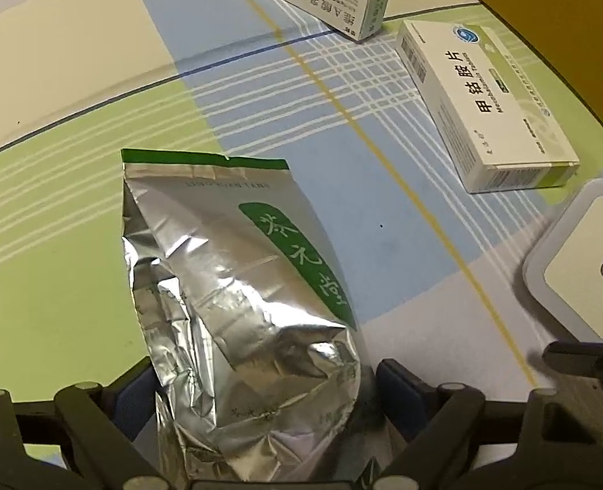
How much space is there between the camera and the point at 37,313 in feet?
0.53

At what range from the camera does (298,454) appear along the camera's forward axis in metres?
0.11

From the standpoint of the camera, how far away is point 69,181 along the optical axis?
192 millimetres

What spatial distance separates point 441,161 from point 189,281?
0.15 m

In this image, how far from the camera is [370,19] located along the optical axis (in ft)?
0.79

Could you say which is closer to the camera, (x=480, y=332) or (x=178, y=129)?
(x=480, y=332)

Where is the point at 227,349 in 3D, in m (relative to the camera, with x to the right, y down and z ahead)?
(-0.021, 0.030, 0.120)

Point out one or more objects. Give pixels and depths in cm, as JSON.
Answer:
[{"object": "checked tablecloth", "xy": [10, 194], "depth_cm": 18.6}, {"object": "night light", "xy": [602, 270], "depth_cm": 15.3}, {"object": "tablet box", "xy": [480, 108], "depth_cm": 20.6}, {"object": "brown cardboard box", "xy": [554, 0], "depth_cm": 23.6}, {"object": "silver tea pouch", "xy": [239, 309], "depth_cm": 12.2}]

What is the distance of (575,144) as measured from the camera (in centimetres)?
23.9

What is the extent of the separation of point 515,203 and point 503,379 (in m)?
0.10

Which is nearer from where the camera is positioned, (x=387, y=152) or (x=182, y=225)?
(x=182, y=225)

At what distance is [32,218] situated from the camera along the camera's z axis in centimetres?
18.1

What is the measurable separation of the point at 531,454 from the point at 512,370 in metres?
0.12

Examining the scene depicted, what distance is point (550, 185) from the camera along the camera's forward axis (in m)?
0.21

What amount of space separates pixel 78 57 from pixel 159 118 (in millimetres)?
89

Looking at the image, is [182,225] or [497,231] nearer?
[182,225]

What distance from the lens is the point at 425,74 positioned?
0.744 feet

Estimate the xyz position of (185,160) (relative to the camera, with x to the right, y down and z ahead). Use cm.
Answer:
(-4.1, -3.0, 14.7)
